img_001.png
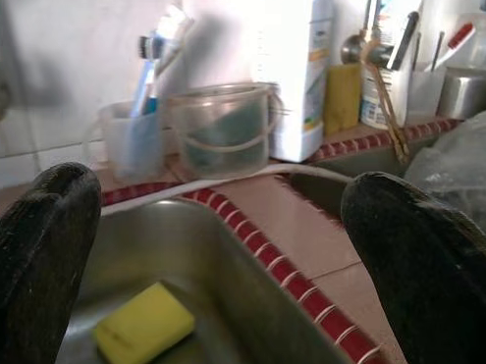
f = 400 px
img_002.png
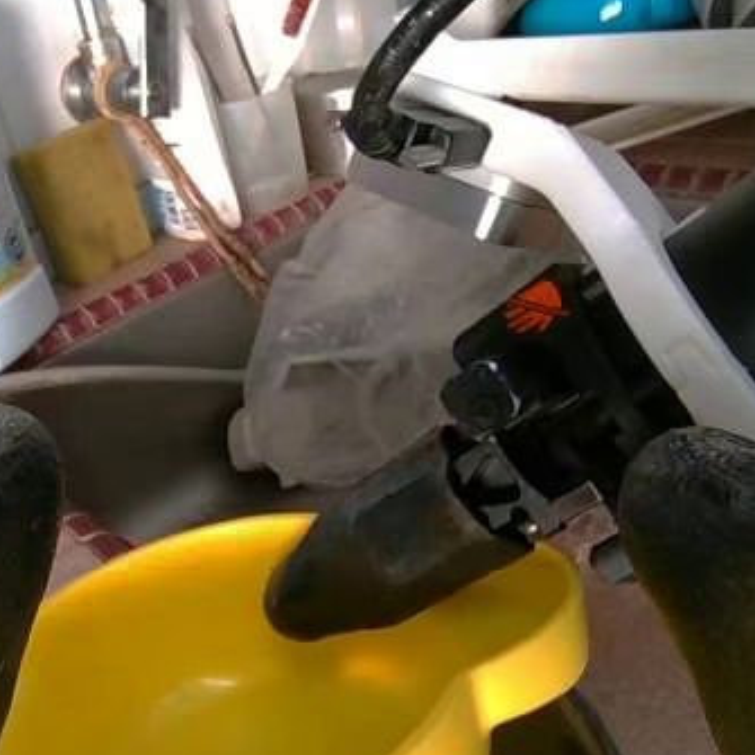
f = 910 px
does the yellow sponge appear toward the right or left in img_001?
left

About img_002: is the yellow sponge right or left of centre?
left

